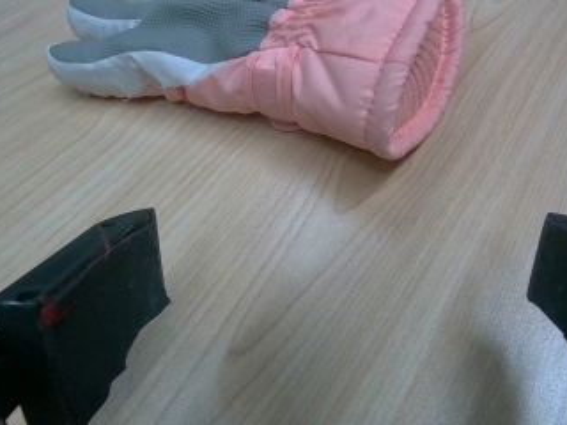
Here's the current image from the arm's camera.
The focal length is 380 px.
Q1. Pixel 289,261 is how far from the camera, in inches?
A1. Close to 5.0 in.

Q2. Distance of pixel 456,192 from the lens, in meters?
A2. 0.131 m, roughly.

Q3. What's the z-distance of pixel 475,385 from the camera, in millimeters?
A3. That's 96 mm.

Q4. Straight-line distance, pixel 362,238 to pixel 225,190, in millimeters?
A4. roughly 56 mm

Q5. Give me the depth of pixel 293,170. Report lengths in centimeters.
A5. Roughly 15.0 cm from the viewpoint.

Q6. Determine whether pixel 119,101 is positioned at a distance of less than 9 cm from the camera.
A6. nope

